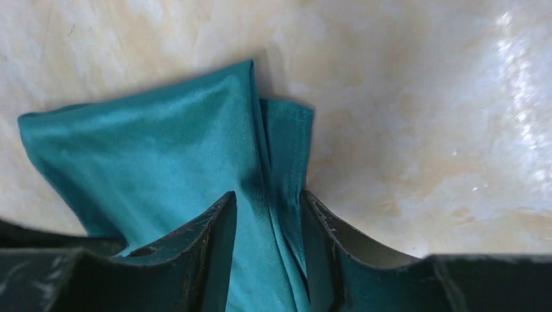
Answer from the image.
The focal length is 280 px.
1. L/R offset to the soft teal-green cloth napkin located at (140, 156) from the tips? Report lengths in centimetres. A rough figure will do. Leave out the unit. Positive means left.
9
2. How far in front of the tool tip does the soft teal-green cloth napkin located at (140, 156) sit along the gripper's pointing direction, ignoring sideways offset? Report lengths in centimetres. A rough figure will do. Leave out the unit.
5
